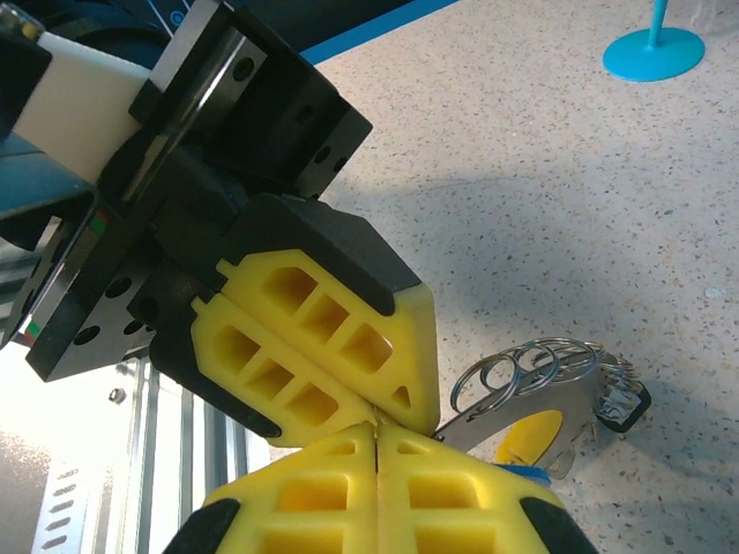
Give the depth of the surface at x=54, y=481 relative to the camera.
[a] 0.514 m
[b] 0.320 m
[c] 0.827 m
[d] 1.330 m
b
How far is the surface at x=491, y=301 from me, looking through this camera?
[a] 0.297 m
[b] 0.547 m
a
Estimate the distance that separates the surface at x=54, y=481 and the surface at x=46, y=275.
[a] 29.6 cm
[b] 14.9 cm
a
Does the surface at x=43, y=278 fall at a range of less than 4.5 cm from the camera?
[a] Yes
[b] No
b
